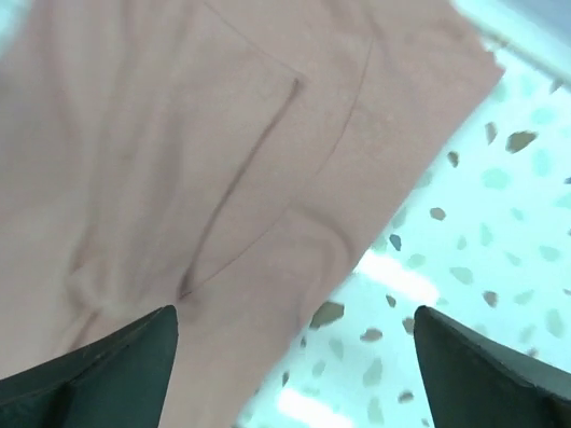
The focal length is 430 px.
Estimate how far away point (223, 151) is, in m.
0.258
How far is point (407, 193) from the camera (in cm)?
26.6
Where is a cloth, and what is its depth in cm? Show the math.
Pixel: (207, 159)
Edges: (4, 56), (326, 296)
Size in the image = sqrt((326 - 4)^2 + (296 - 56)^2) = 402 px
True size: about 24.8 cm
Distance from the camera = focal length * true size / size in the image = 430 * 24.8 / 402 = 26.5 cm
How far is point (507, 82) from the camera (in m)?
0.270
